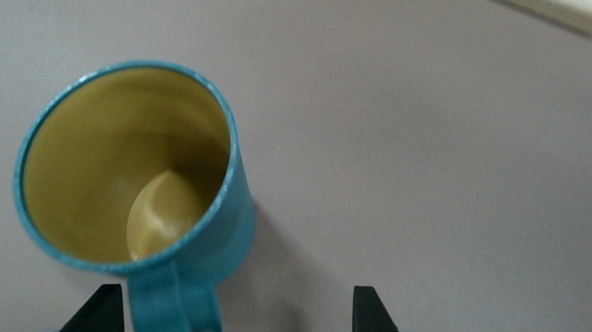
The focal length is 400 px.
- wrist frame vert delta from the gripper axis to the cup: 2 in up.
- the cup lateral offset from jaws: 2 in left.
